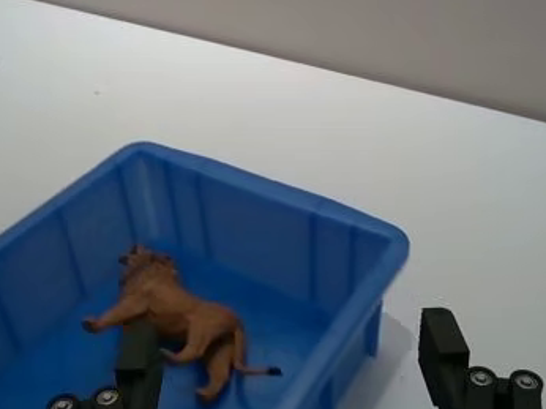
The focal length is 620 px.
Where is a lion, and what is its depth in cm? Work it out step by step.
Position in the image: (172, 318)
Endpoints: (120, 287), (256, 373)
Apparent span = √((256 − 120)² + (373 − 287)²) = 161 px
Actual span ≈ 8.5 cm
Depth = focal length × actual span / apparent span = 620 × 8.5 / 161 = 32.7 cm
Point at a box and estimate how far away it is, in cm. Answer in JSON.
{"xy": [275, 202], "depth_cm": 32.7}
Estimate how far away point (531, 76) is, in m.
0.504
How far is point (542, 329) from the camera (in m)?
0.339
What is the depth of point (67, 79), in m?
0.596
